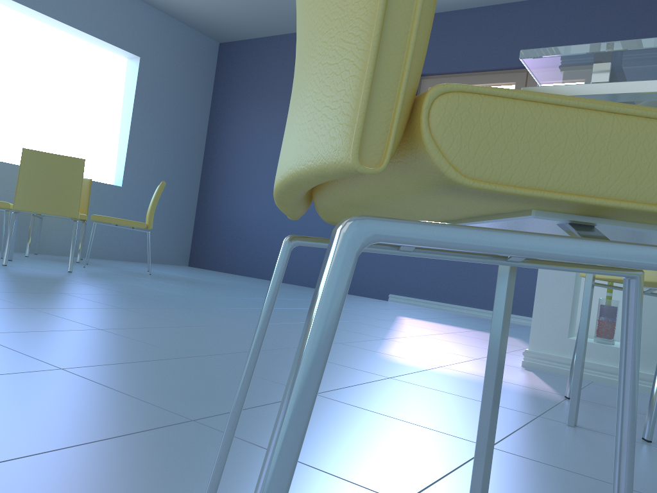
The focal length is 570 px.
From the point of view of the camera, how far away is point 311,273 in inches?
210

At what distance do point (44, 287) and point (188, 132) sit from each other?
3.83 meters

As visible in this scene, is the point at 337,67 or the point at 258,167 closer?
the point at 337,67

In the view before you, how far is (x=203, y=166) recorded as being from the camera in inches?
247

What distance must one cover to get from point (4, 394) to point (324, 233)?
4401mm

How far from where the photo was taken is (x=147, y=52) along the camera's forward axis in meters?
5.56

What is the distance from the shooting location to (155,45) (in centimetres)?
563

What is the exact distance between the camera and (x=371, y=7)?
0.22 m

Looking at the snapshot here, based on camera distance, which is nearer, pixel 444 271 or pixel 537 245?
pixel 537 245

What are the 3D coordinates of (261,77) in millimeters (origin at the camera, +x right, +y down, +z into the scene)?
(-698, -1760, 5924)

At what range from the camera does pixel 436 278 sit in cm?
465

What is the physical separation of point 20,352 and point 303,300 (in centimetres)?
257

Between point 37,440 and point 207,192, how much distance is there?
18.3 feet

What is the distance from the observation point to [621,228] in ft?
0.87

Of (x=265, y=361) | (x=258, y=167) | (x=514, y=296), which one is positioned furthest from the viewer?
(x=258, y=167)

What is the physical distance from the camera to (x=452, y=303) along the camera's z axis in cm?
456

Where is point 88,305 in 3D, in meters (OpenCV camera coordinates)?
(-0.90, 0.22, 2.13)

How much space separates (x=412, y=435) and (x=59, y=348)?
859 millimetres

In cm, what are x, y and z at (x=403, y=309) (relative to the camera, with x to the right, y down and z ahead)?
(55, 46, 413)

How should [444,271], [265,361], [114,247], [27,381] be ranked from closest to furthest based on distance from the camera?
[27,381], [265,361], [444,271], [114,247]

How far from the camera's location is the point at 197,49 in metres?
6.08

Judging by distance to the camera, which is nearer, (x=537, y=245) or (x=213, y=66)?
(x=537, y=245)

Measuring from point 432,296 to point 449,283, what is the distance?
0.18 m
